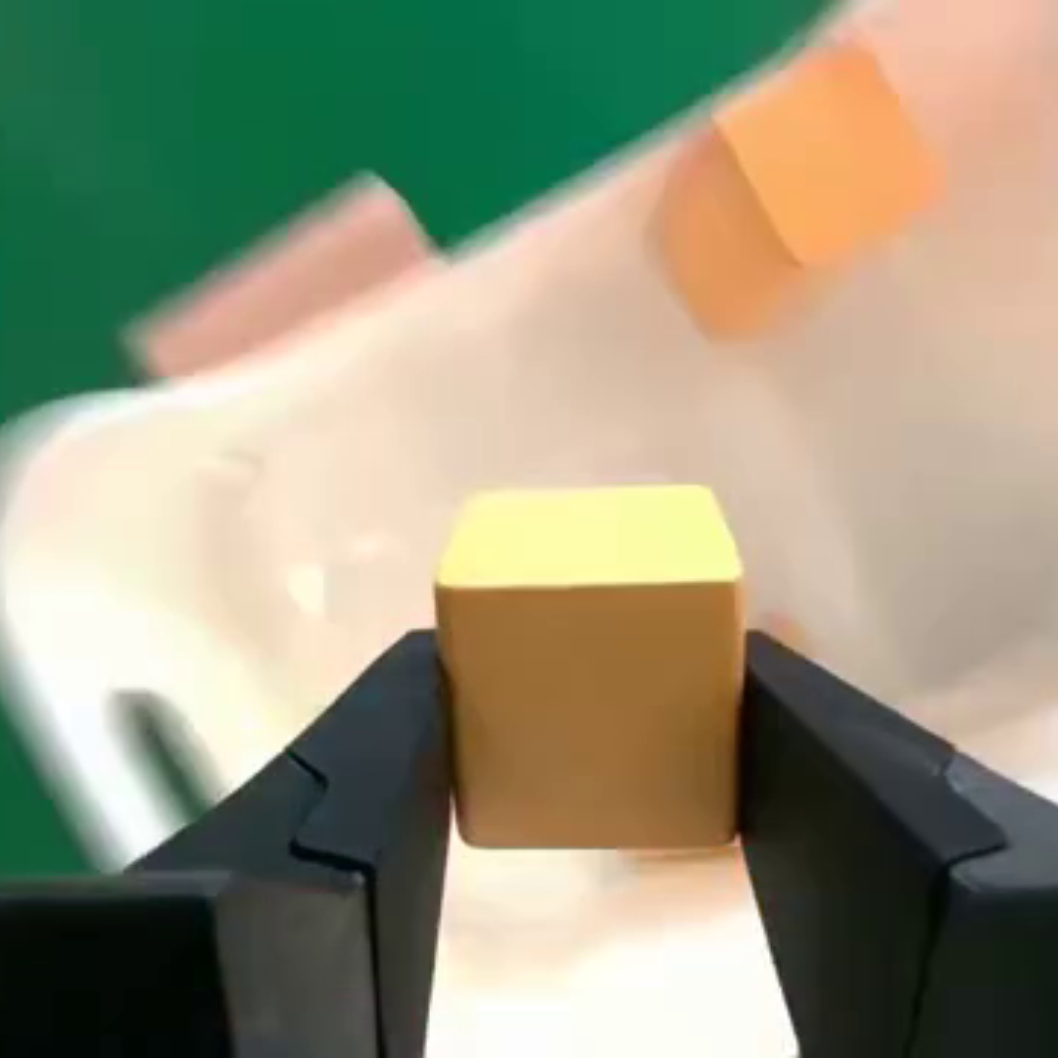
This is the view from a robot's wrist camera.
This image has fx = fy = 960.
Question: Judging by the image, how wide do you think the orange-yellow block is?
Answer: It measures about 1.1 in.

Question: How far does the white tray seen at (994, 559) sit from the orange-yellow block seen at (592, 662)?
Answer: About 6.7 in apart.

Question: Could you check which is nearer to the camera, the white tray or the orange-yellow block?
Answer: The orange-yellow block is the nearer one.

